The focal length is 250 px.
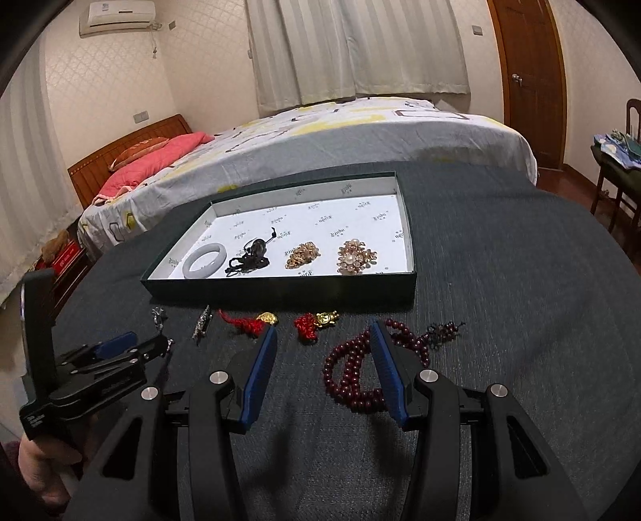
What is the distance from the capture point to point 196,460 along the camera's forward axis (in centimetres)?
4.0

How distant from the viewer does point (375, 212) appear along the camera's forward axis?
314 mm

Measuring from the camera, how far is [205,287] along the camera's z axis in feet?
0.762

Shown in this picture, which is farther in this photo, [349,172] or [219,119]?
[219,119]

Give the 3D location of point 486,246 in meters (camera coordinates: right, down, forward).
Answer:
(0.175, -0.024, 0.222)

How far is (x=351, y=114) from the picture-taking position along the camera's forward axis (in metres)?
0.731

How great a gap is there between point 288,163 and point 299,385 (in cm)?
54.3

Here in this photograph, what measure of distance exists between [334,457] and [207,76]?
2522 millimetres

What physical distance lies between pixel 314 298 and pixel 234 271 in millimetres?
125

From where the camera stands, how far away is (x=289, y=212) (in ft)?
1.198

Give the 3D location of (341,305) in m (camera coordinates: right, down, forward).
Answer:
(0.015, 0.031, 0.210)

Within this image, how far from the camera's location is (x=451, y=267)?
214mm

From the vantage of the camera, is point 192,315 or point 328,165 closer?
point 192,315

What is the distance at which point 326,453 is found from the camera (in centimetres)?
12.2

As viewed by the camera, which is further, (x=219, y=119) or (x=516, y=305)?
(x=219, y=119)

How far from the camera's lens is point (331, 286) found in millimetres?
196

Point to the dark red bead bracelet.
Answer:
(361, 373)

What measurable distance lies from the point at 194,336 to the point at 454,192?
385 millimetres
